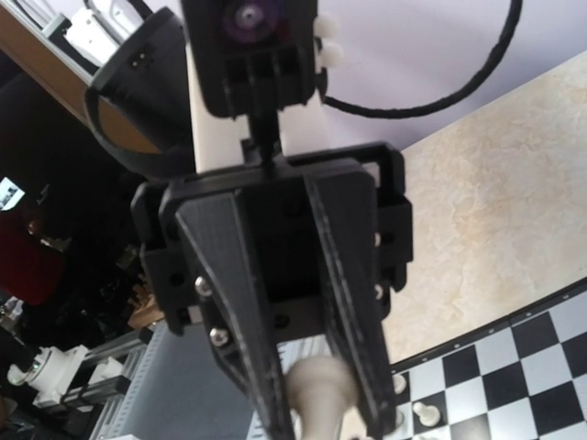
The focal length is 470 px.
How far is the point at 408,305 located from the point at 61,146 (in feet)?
7.851

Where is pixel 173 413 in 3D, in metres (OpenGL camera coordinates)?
(-0.166, -0.279, -0.635)

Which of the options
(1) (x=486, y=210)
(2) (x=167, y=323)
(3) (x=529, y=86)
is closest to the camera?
(2) (x=167, y=323)

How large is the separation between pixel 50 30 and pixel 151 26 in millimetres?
288

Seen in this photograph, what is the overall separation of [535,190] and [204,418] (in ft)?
1.571

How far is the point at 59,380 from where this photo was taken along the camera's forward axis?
95.8 cm

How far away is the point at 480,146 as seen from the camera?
0.554 m

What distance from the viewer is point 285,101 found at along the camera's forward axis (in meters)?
0.133

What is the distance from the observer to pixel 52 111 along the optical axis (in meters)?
2.320

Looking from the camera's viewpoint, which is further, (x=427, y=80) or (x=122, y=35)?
(x=427, y=80)

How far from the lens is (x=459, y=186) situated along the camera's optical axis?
53.4cm

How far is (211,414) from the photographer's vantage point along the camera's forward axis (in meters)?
0.571

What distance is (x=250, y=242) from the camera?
13.7 centimetres

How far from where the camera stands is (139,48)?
0.654ft

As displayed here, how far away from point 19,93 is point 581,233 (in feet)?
8.739

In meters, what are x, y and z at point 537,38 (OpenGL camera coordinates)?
(0.330, 0.240, -0.554)

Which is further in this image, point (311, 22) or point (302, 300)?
point (302, 300)

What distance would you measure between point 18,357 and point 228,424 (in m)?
0.663

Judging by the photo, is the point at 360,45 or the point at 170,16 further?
the point at 360,45

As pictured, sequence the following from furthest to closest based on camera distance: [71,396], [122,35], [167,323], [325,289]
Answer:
[71,396], [122,35], [167,323], [325,289]

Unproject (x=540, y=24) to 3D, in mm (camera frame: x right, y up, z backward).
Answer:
(329, 256, -542)

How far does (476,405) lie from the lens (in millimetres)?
318

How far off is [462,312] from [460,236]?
9.7 cm
